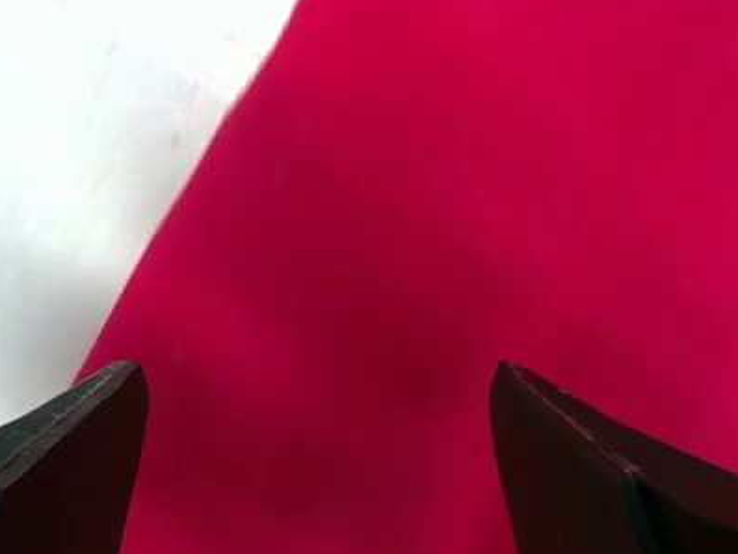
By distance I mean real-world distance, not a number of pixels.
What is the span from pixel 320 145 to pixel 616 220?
0.071 m

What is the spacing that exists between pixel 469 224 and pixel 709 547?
0.375ft

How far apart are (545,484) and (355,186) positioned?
0.085 metres

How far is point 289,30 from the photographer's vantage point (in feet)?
0.563

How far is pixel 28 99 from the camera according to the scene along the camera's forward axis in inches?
6.86

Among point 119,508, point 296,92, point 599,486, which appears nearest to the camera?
point 599,486

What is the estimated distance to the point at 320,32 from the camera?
171 millimetres

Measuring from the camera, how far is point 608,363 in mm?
181

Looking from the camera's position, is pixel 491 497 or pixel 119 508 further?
pixel 491 497

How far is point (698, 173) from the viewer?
17.4 centimetres

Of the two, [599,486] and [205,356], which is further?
[205,356]

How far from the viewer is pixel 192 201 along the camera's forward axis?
0.175 meters

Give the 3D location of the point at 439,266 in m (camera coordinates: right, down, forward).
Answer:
(0.016, -0.002, 0.176)

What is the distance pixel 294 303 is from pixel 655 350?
0.087 m

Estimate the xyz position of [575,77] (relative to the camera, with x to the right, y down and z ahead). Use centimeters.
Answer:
(4.7, -4.6, 17.2)

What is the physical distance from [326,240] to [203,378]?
1.79 inches

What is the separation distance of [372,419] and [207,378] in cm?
4.2

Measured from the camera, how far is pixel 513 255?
17.5cm

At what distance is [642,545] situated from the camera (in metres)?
0.079

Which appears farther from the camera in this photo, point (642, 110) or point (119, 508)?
point (642, 110)

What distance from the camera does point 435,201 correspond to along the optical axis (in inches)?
6.83

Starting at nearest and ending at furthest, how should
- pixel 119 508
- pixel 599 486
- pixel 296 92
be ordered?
pixel 599 486
pixel 119 508
pixel 296 92

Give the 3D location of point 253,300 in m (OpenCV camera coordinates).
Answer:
(-0.028, 0.006, 0.175)
